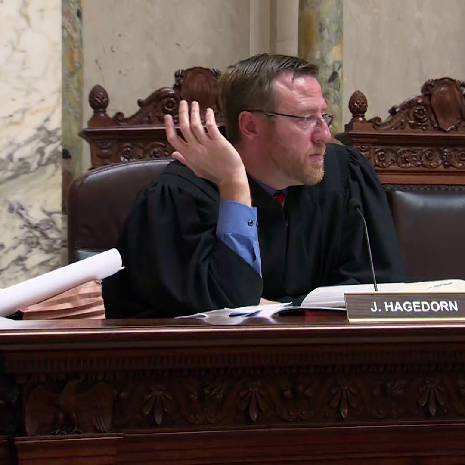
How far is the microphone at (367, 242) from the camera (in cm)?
397.9
